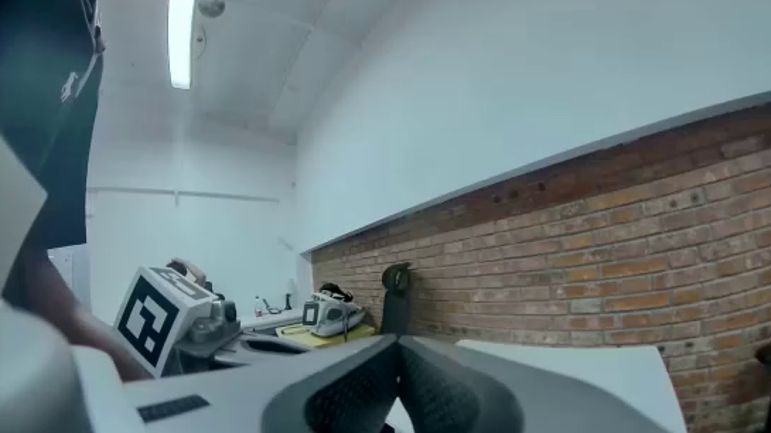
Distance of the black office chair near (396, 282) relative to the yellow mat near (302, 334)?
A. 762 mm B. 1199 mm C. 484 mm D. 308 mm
A
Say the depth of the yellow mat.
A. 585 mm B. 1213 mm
B
